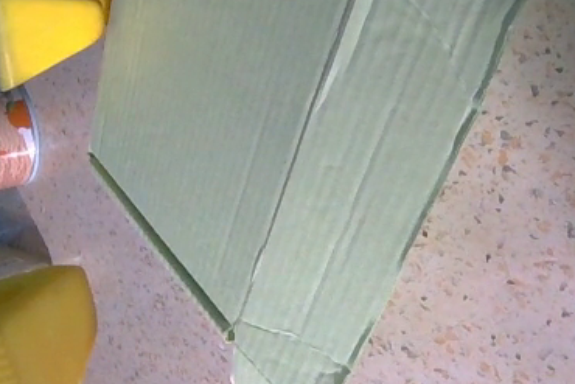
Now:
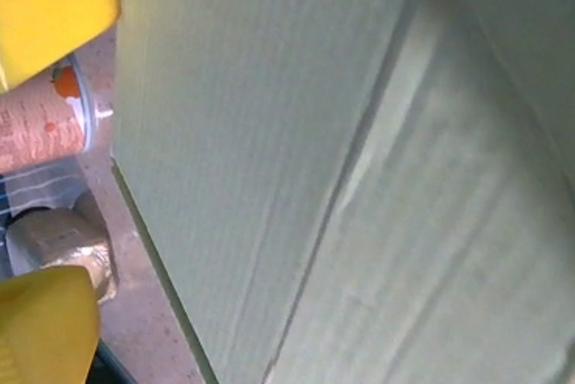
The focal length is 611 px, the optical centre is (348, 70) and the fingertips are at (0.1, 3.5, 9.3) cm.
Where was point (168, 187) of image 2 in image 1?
[158, 153]
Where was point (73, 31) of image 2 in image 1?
[67, 43]
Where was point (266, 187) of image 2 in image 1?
[257, 117]
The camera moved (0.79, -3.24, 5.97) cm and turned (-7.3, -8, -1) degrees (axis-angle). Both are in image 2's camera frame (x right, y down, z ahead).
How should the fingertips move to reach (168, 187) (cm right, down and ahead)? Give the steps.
Same point in image 1: (158, 153)
Lens distortion: small
Without the rotation = (158, 153) rotated by (7.3, 8, 1) degrees = (249, 71)
Parallax in y = 71 - 187 = -116 px
Pixels from centre = 71 - 70 = 1 px
Depth = (focal length * move down - pixels from centre * move ahead) / parallax = (611 * (-3.24) - 1 * 5.97) / (-116) = (-1979.64 - 5.97) / (-116) = -1985.61 / (-116) = 17.1 cm
Right of the camera = (x - centre x) * depth / focal length = (168 - 348) * 17.1 / 611 = -5.0 cm
Down from the camera = (y - centre y) * depth / focal length = (187 - 70) * 17.1 / 611 = 3.3 cm
From the fingertips = (right, down, depth) - fingertips = (-5.0, 3.3, 17.1) - (0.1, 3.5, 9.3) = (-5.1, -0.2, 7.8) cm
Is that point where the fingertips would close? no
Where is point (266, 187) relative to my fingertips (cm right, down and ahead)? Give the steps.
Same point in image 1: (257, 117)
Lens distortion: small
Without the rotation = (257, 117) rotated by (7.3, 8, 1) degrees = (343, 38)
Parallax in y = 38 - 187 = -149 px
Pixels from centre = 38 - 70 = -32 px
Depth = (focal length * move down - pixels from centre * move ahead) / parallax = (611 * (-3.24) - (-32) * 5.97) / (-149) = (-1979.64 - (-191.04)) / (-149) = -1788.6 / (-149) = 12.0 cm
Right of the camera = (x - centre x) * depth / focal length = (266 - 348) * 12.0 / 611 = -1.6 cm
Down from the camera = (y - centre y) * depth / focal length = (187 - 70) * 12.0 / 611 = 2.3 cm
From the fingertips = (right, down, depth) - fingertips = (-1.6, 2.3, 12.0) - (0.1, 3.5, 9.3) = (-1.7, -1.2, 2.7) cm
Is that point where the fingertips would close? no
